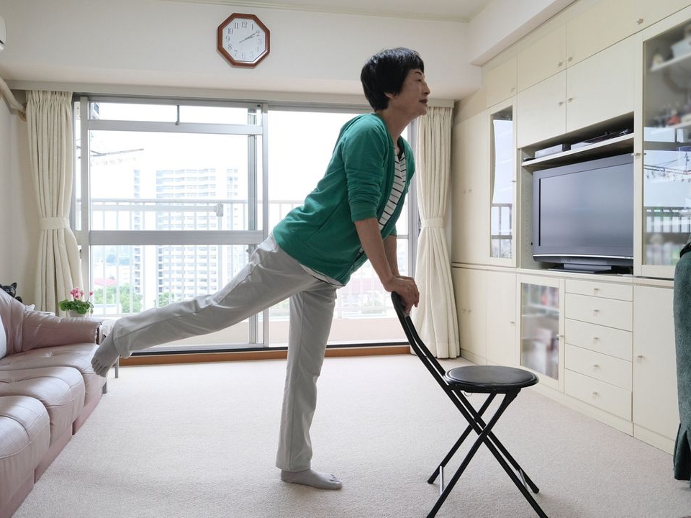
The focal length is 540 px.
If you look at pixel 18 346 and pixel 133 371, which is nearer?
pixel 18 346

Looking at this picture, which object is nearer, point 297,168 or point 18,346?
point 18,346

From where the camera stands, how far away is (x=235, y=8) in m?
3.84

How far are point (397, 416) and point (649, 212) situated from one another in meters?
1.58

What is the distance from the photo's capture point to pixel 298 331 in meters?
1.97

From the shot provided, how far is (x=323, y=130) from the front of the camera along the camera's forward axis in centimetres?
514

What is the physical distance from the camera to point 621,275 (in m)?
2.77

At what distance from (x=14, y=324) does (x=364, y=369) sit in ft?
7.76

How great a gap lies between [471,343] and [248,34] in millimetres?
2904

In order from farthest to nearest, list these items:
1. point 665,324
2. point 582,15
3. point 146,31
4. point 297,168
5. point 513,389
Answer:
point 297,168 → point 146,31 → point 582,15 → point 665,324 → point 513,389

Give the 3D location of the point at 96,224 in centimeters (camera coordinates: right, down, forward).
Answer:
(-198, -27, 423)

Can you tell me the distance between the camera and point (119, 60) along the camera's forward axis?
367 centimetres

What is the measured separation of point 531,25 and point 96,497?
352cm

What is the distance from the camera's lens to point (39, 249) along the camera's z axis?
3920mm

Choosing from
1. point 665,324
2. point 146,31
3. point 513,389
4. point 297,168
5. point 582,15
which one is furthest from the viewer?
point 297,168

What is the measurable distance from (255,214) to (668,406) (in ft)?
10.2

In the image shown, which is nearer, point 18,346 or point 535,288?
point 18,346

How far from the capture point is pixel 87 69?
3655mm

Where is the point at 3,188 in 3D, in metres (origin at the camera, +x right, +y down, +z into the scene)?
(-2.49, -0.52, 3.83)

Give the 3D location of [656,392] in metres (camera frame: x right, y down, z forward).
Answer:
(1.39, 0.60, 2.54)

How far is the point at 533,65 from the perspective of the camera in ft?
11.8

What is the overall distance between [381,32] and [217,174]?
5.53 feet

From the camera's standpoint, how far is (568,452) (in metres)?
2.44
